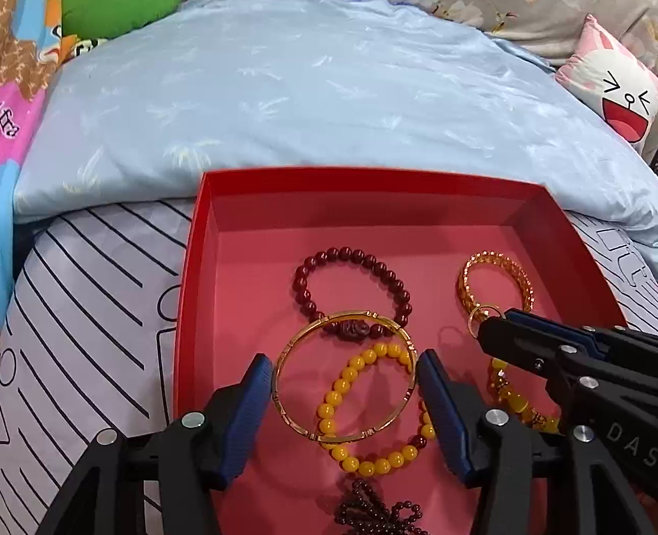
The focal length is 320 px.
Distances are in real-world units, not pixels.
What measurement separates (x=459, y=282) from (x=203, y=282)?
0.150m

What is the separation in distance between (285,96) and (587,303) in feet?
0.941

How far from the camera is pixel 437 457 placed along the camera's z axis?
127 millimetres

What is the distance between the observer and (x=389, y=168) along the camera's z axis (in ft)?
0.562

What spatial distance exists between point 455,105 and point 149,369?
0.355m

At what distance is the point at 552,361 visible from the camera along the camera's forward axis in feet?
0.306

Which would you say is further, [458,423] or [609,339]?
[609,339]

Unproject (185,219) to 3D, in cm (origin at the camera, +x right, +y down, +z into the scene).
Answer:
(-9.7, -3.3, 19.6)

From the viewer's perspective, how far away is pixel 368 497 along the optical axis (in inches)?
4.42

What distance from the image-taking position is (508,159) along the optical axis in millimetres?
238

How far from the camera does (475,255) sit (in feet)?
0.647

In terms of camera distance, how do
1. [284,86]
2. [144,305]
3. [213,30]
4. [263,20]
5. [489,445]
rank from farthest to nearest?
1. [263,20]
2. [213,30]
3. [284,86]
4. [144,305]
5. [489,445]

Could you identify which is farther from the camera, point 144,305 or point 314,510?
point 144,305

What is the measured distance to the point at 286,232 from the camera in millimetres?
194

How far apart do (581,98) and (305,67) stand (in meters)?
0.876

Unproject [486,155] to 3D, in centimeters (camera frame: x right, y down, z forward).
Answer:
(13.5, -9.8, 23.5)

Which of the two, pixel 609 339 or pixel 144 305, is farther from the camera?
pixel 144 305

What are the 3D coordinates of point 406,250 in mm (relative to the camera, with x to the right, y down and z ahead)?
(50, -11, 200)

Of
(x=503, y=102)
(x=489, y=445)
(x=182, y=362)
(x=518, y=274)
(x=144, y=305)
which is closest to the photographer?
(x=489, y=445)

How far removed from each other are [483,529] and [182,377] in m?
0.101

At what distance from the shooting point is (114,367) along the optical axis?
0.440ft

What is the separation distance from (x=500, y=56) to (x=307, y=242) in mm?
810

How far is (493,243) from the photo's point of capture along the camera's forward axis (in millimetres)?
214
